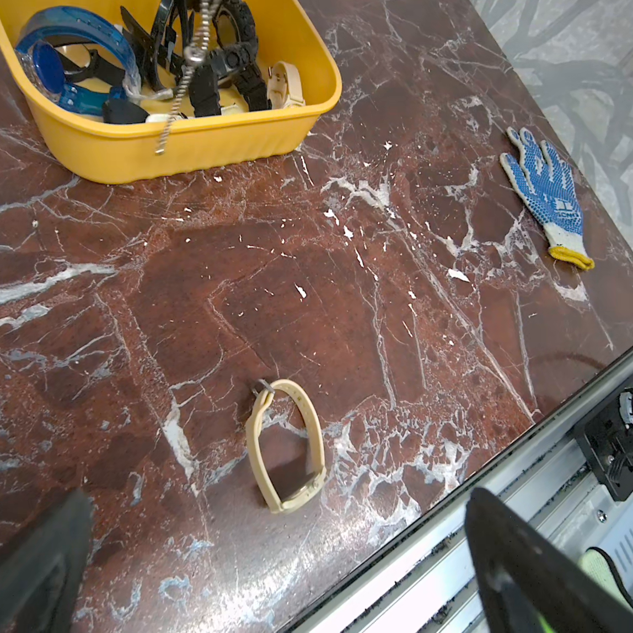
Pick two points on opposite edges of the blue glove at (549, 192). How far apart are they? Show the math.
True size ~ 21.7 cm
Opposite edges: (515, 130), (591, 267)
Size in pixels = sqrt((591 - 515)**2 + (267 - 130)**2) = 157 px
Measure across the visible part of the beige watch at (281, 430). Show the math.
True size ~ 7.8 cm
Opposite edges: (272, 382), (297, 508)
Size in pixels = sqrt((297 - 272)**2 + (508 - 382)**2) = 128 px
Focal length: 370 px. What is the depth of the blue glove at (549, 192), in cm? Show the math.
Distance from the camera = focal length * true size / size in pixels = 370 * 21.7 / 157 = 51.1 cm
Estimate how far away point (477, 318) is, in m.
0.375
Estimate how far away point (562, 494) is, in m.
0.332
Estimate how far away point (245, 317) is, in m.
0.275
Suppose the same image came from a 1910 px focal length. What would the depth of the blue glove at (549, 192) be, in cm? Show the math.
Distance from the camera = focal length * true size / size in pixels = 1910 * 21.7 / 157 = 264.0 cm
